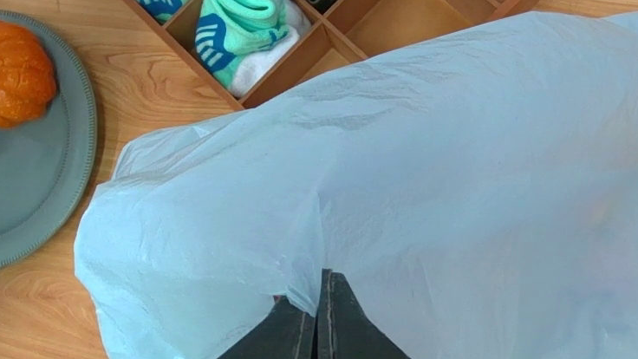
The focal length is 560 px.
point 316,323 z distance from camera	10.6 centimeters
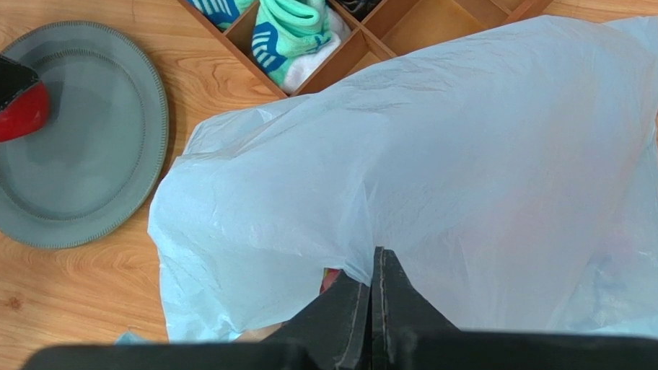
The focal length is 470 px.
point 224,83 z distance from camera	45.8 centimeters
